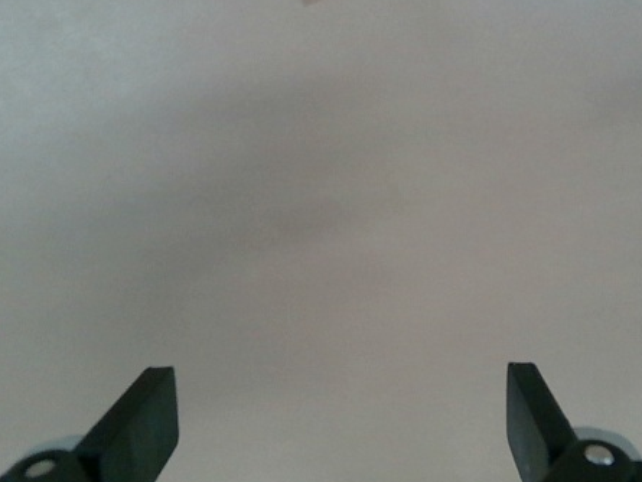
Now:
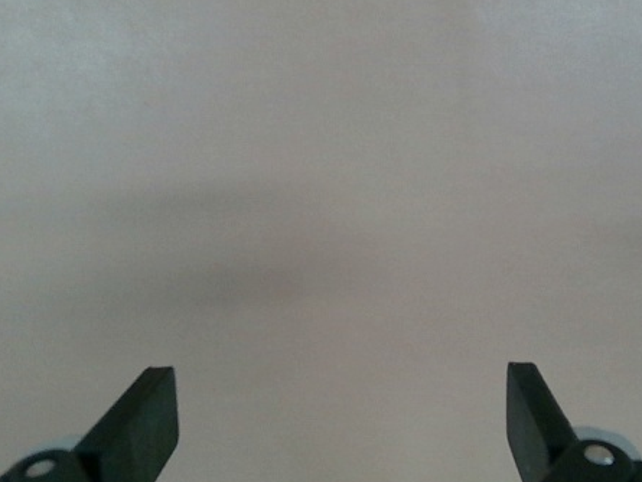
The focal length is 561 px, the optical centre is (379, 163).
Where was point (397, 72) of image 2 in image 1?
[373, 91]
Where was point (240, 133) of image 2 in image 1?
[216, 188]
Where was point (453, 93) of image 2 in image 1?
[441, 101]
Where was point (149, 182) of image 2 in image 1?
[135, 255]
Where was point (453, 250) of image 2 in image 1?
[472, 266]
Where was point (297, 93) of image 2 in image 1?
[268, 134]
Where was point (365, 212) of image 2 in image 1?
[370, 245]
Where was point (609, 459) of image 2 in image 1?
on the gripper
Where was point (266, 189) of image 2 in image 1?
[258, 240]
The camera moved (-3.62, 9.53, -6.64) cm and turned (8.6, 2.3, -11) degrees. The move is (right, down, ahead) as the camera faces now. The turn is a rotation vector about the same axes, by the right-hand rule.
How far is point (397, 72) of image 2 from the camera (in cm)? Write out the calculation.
In image 1: (373, 91)
Lens distortion: small
Without the rotation = (373, 91) rotated by (-8.6, -2.3, 11) degrees = (356, 173)
Shift in y = 173 − 72 = 101 px
Pixels from centre = 173 − 163 = 10 px
Depth = (focal length × move down − pixels from centre × move ahead) / shift = (561 × 9.53 − 10 × (-6.64)) / 101 = (5346.33 − (-66.4)) / 101 = 5412.73 / 101 = 53.6 cm
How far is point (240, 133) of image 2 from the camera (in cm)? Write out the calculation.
In image 1: (216, 188)
Lens distortion: small
Without the rotation = (216, 188) rotated by (-8.6, -2.3, 11) degrees = (179, 239)
Shift in y = 239 − 133 = 106 px
Pixels from centre = 239 − 163 = 76 px
Depth = (focal length × move down − pixels from centre × move ahead) / shift = (561 × 9.53 − 76 × (-6.64)) / 106 = (5346.33 − (-504.64)) / 106 = 5850.97 / 106 = 55.2 cm
